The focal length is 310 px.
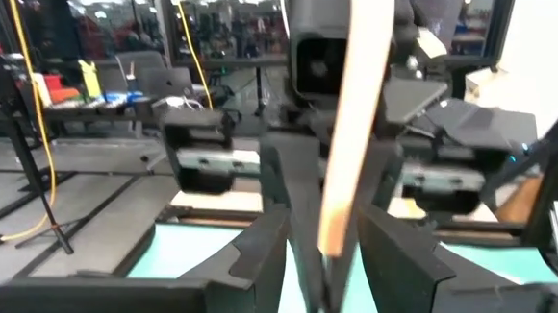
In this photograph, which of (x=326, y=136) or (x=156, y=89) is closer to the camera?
(x=326, y=136)

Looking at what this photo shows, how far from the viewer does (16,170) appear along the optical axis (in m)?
3.099

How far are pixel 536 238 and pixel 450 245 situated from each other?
0.485 ft

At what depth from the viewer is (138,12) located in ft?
11.582

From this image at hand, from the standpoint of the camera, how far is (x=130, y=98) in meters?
2.144

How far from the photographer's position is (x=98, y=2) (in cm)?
349.3

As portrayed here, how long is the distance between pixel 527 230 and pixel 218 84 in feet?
12.346

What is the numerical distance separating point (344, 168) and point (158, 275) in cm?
52.5

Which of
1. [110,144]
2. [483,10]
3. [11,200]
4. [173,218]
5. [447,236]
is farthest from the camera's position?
[110,144]

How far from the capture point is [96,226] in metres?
2.219

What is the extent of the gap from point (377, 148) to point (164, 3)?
3833 millimetres

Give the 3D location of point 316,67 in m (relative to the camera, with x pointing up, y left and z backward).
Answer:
(0.044, -0.019, -0.155)

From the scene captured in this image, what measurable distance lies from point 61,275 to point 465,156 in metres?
2.208

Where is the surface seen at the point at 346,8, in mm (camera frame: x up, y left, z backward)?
(69, -32, -144)

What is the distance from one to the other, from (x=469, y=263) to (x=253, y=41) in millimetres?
3741

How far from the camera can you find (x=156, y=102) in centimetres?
208.7

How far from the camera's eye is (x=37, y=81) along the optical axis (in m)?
1.927

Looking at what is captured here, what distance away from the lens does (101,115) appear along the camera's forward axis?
1.919 m

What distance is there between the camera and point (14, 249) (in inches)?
79.05

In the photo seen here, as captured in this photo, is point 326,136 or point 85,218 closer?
point 326,136

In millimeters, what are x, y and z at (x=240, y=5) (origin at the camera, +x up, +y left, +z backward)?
(1655, 422, -3436)

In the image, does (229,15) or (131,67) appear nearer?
(131,67)

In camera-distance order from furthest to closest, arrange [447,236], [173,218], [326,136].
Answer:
[173,218]
[447,236]
[326,136]
